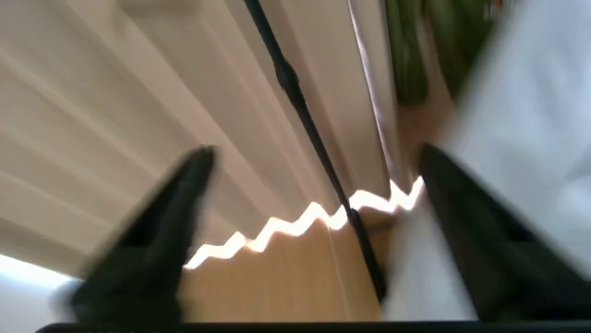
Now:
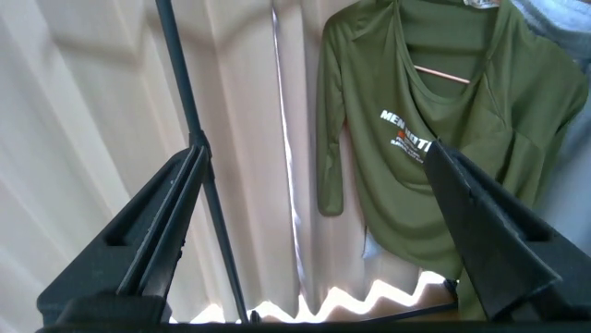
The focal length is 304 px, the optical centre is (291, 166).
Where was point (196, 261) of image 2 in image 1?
[292, 172]
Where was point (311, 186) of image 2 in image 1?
[389, 78]
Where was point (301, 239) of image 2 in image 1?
[385, 131]
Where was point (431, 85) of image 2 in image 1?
out of view
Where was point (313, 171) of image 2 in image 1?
[389, 62]
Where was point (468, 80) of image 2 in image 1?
out of view
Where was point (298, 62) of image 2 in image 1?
out of view
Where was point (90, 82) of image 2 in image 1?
[163, 39]
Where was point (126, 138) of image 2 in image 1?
[208, 81]
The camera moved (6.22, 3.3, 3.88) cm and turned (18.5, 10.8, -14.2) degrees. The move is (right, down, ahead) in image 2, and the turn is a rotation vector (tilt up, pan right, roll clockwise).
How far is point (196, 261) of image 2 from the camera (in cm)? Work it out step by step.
Same point in image 1: (292, 172)
Lens distortion: small
With the camera's turn undone = (292, 172) rotated by (-18.5, -10.8, 14.2) degrees = (218, 267)
Parallax in x = 218 − 196 = 22 px
Pixels from centre = 218 − 291 = -73 px
Depth = (focal length × move right − pixels from centre × move ahead) / parallax = (304 × 6.22 − (-73) × 3.88) / 22 = (1890.88 − (-283.24)) / 22 = 2174.12 / 22 = 98.8 cm
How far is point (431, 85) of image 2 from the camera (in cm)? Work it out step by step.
Same point in image 1: out of view, so can't triangulate
Estimated depth ≈ 52.8 cm
